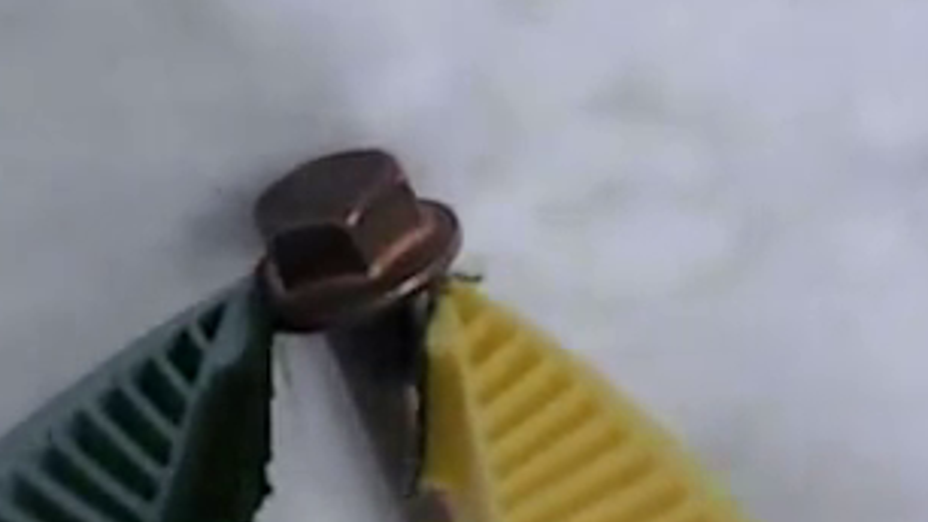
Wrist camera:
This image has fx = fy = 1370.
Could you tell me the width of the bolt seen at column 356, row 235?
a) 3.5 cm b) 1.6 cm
b
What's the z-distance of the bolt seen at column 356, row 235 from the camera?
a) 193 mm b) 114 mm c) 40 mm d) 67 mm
b
